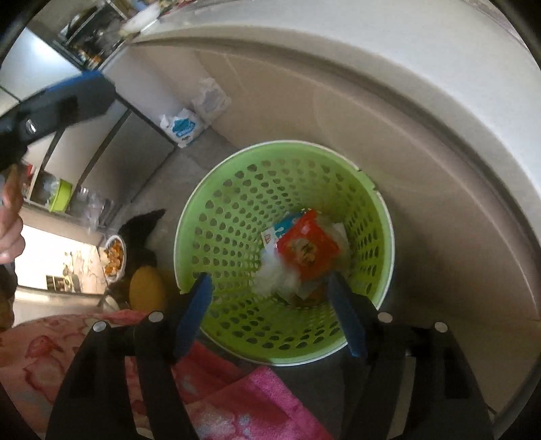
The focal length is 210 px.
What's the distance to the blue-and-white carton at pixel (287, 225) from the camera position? 0.437 metres
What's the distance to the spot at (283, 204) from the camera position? 0.398 metres
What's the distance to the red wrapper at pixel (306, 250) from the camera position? 0.390 metres
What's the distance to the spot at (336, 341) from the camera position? 0.178 metres
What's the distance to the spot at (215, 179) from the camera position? 0.271 metres
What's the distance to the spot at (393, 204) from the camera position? 0.183 metres
